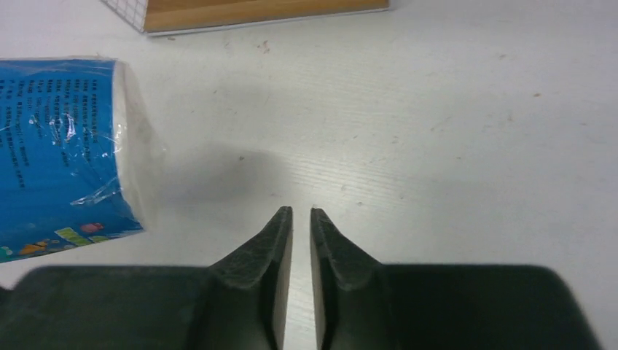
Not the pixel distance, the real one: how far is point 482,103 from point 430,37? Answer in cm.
About 8.2 cm

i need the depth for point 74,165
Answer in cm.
About 15.3 cm

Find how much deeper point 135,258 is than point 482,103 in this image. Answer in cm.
About 6.3 cm

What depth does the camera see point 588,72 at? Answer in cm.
About 26.4 cm

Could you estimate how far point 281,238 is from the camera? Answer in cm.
About 10.2 cm

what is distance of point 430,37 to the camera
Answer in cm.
About 30.4 cm

